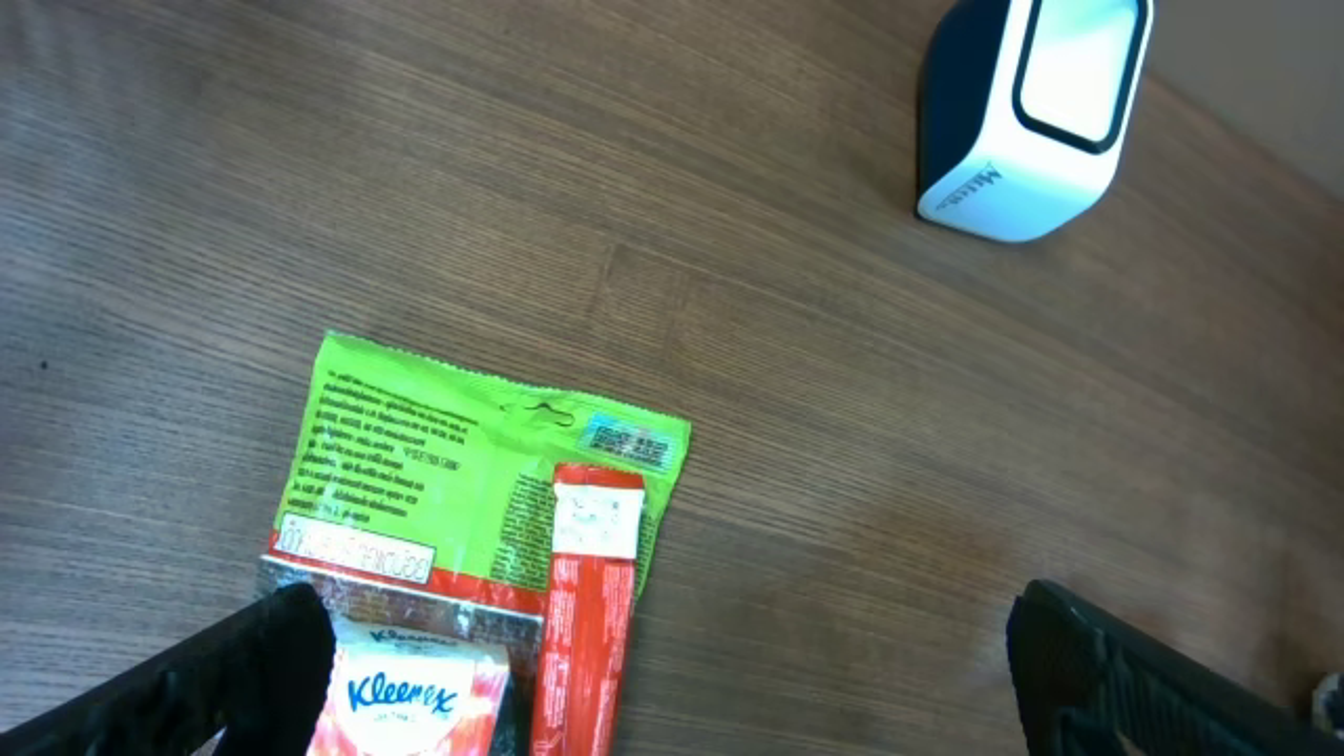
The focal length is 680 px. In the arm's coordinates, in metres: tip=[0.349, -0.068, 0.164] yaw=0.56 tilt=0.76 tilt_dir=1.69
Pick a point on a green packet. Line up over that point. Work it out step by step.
Green packet: at (416, 502)
Spot straight below the gripper: (503, 564)
Offset right in the picture: about -0.031 m
Offset up in the picture: about 0.021 m
Picture right, in the arm's axes = (cos(yaw), sin(yaw)) = (cos(0.56), sin(0.56)) = (0.847, 0.531)
Picture up, in the arm's axes = (-sin(yaw), cos(yaw)) = (-0.531, 0.847)
Move = offset right * picture right + offset up * picture up = -0.031 * (0.847, 0.531) + 0.021 * (-0.531, 0.847) = (-0.037, 0.001) m
New position = tip + move = (0.349, -0.068) + (-0.037, 0.001) = (0.312, -0.067) m
Distance to move = sqrt((-0.037)^2 + 0.001^2) = 0.037 m
Lined up before the move (within 0.02 m)? 0.037 >= 0.02, so no
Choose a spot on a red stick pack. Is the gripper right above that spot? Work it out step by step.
Red stick pack: at (599, 494)
Spot straight below the gripper: (503, 564)
Offset right in the picture: about 0.031 m
Offset up in the picture: about 0.025 m
Picture right, in the arm's axes = (cos(yaw), sin(yaw)) = (cos(0.56), sin(0.56)) = (0.847, 0.531)
Picture up, in the arm's axes = (-sin(yaw), cos(yaw)) = (-0.531, 0.847)
Move = offset right * picture right + offset up * picture up = 0.031 * (0.847, 0.531) + 0.025 * (-0.531, 0.847) = (0.013, 0.038) m
New position = tip + move = (0.349, -0.068) + (0.013, 0.038) = (0.362, -0.030) m
Distance to move = sqrt(0.013^2 + 0.038^2) = 0.040 m
Lined up (within 0.02 m)? 0.040 >= 0.02, so no
